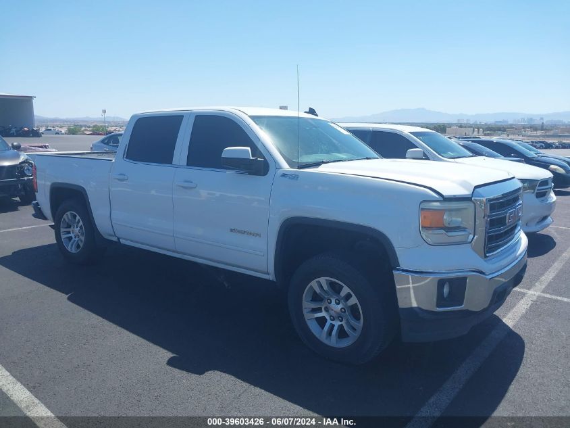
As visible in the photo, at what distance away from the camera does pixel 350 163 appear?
4672 mm

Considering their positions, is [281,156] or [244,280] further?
[244,280]

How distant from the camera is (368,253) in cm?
411

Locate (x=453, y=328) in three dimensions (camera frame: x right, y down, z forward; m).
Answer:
(1.23, 0.83, 3.67)

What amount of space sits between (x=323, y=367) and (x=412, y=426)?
3.13 ft

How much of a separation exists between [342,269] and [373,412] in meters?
1.05

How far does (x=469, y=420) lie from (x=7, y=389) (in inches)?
127

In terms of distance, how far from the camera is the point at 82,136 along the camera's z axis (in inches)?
2209

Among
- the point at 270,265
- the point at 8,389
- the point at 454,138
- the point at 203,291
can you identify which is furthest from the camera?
the point at 454,138

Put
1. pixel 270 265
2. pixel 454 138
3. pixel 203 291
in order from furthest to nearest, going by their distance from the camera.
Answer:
pixel 454 138 → pixel 203 291 → pixel 270 265

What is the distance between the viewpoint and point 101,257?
6733 millimetres

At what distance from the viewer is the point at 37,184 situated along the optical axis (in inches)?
276

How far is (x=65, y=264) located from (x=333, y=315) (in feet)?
14.0

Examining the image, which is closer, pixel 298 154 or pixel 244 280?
pixel 298 154

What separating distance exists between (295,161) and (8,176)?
8.68 metres

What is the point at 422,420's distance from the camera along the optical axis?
330 centimetres

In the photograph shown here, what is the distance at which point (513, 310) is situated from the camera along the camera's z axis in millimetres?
5181

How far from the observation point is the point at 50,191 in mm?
6822

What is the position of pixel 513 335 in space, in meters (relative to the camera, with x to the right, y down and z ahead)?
(2.08, 1.11, 4.57)

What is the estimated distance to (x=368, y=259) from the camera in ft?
13.3

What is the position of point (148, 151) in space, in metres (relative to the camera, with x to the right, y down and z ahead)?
(-1.53, -0.71, 5.64)

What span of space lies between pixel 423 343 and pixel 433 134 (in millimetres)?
5933
